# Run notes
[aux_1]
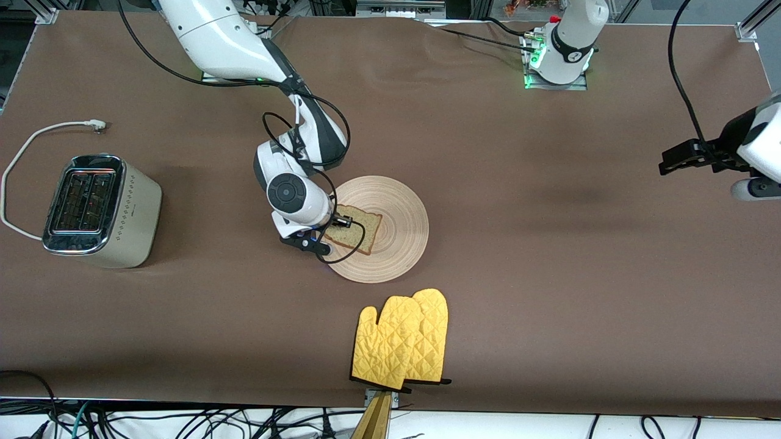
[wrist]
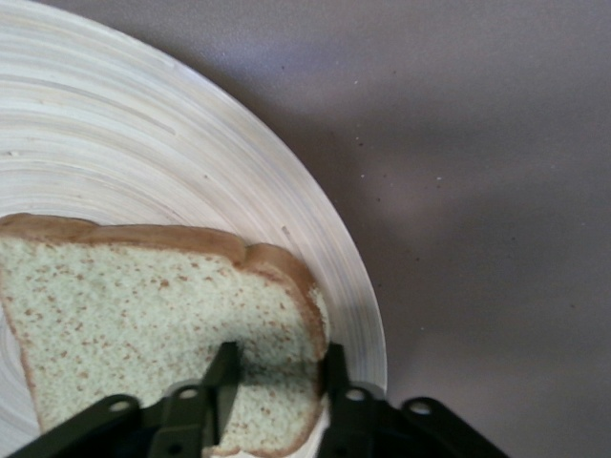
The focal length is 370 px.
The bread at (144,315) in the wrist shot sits 14.6 cm from the camera.
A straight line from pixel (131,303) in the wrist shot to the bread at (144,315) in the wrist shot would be 0.7 cm long.
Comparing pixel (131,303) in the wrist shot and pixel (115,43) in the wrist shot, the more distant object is pixel (131,303) in the wrist shot.
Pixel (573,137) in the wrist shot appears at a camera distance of 15.9 cm.
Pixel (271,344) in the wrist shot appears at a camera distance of 14.3 cm.
